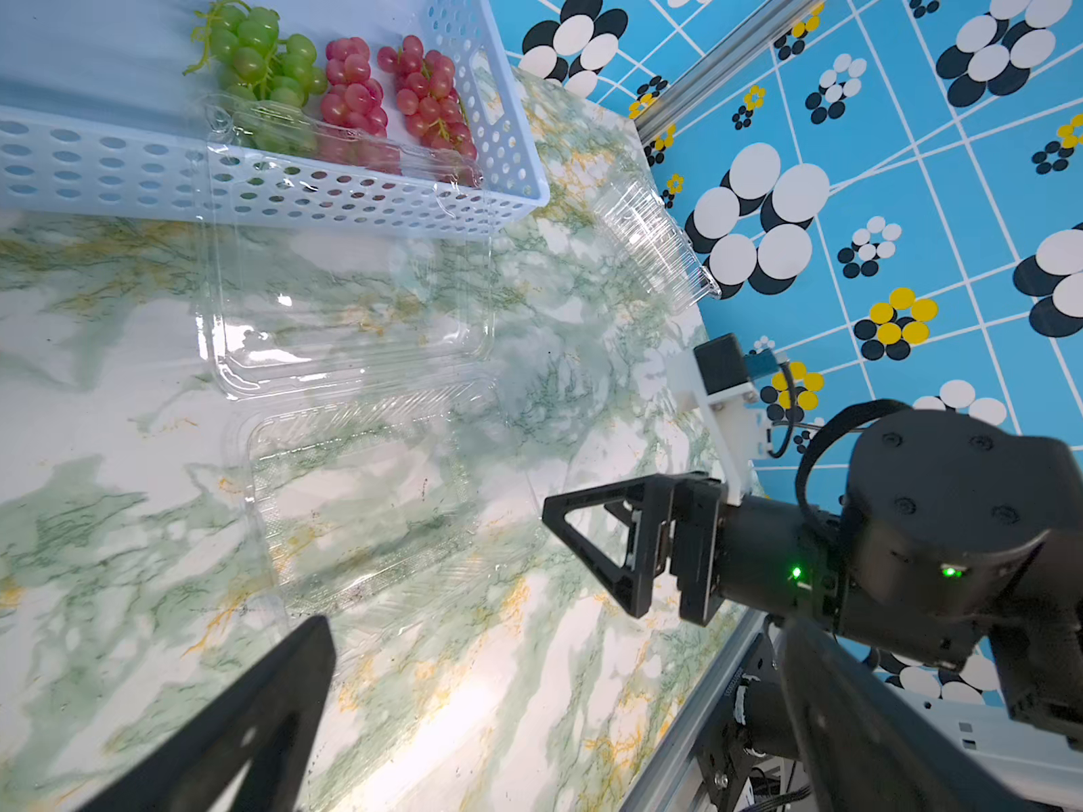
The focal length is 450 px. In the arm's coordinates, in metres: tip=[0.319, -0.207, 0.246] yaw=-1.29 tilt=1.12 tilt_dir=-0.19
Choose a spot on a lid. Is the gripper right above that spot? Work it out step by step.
Lid: at (343, 306)
Spot straight below the gripper: (253, 631)
Error right in the picture ≈ 0.007 m
Error up in the picture ≈ 0.197 m
Picture right, in the arm's axes = (cos(yaw), sin(yaw)) = (cos(-1.29), sin(-1.29)) = (0.277, -0.961)
Picture up, in the arm's axes = (-sin(yaw), cos(yaw)) = (0.961, 0.277)
Move = error right * picture right + error up * picture up = 0.007 * (0.277, -0.961) + 0.197 * (0.961, 0.277) = (0.191, 0.048) m
New position = tip + move = (0.319, -0.207) + (0.191, 0.048) = (0.510, -0.159) m
Length of the move = sqrt(0.191^2 + 0.048^2) = 0.197 m
Lined up (within 0.02 m)? 0.197 >= 0.02, so no
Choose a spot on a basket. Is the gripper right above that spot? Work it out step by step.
Basket: at (59, 97)
Spot straight below the gripper: (253, 631)
Error right in the picture ≈ -0.159 m
Error up in the picture ≈ 0.245 m
Picture right, in the arm's axes = (cos(yaw), sin(yaw)) = (cos(-1.29), sin(-1.29)) = (0.277, -0.961)
Picture up, in the arm's axes = (-sin(yaw), cos(yaw)) = (0.961, 0.277)
Move = error right * picture right + error up * picture up = -0.159 * (0.277, -0.961) + 0.245 * (0.961, 0.277) = (0.191, 0.221) m
New position = tip + move = (0.319, -0.207) + (0.191, 0.221) = (0.510, 0.014) m
Length of the move = sqrt(0.191^2 + 0.221^2) = 0.292 m
Lined up (within 0.02 m)? 0.292 >= 0.02, so no
